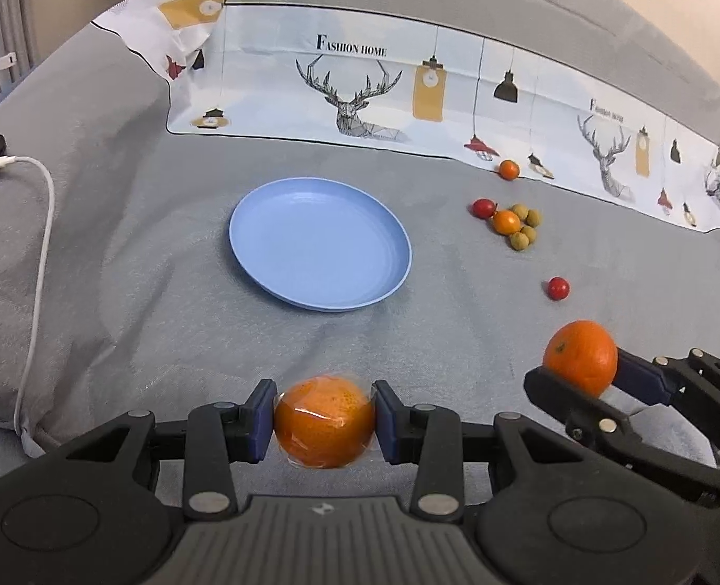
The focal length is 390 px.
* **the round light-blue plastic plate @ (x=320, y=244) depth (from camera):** 42.5 centimeters
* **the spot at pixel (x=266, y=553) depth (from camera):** 4.7 centimeters
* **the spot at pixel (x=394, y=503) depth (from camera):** 6.1 centimeters
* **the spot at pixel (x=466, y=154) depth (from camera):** 64.7 centimeters
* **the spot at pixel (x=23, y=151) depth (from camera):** 20.9 centimeters
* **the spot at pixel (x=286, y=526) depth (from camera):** 5.4 centimeters
